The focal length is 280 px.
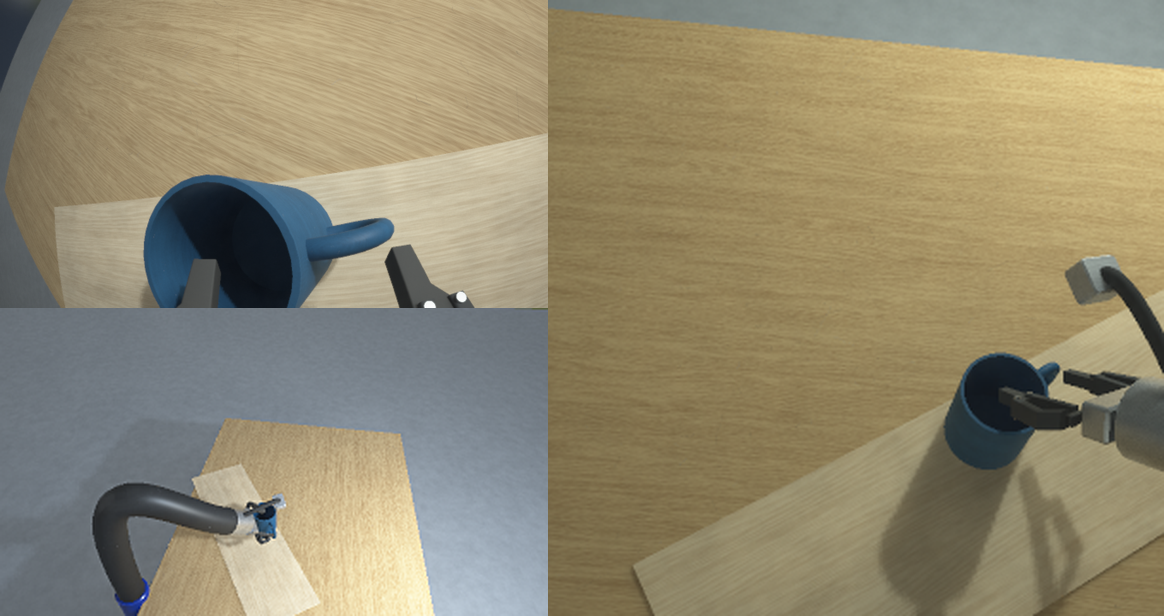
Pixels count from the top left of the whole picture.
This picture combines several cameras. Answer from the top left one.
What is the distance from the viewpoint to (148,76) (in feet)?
0.876

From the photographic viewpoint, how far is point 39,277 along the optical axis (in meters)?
1.348

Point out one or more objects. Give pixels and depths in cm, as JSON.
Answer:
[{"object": "mug", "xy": [248, 241], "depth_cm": 19.1}]

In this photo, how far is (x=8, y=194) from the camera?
409mm

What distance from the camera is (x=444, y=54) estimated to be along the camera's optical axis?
0.549 ft

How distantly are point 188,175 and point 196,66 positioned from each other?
0.103 meters

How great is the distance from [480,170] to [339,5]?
167mm

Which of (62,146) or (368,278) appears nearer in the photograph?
(368,278)

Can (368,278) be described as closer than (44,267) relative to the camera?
Yes

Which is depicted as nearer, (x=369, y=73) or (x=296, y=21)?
(x=369, y=73)

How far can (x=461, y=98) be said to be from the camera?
160 millimetres

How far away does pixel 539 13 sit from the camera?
0.137m

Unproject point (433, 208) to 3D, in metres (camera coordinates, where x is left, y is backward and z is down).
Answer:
(-0.102, -0.155, 0.035)

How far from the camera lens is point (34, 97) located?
0.405 m

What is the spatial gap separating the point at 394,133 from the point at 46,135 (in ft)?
1.610

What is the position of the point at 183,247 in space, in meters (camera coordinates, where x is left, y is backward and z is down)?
(0.051, -0.143, 0.052)

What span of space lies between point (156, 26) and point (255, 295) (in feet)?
0.973

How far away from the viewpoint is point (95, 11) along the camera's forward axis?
0.357 meters
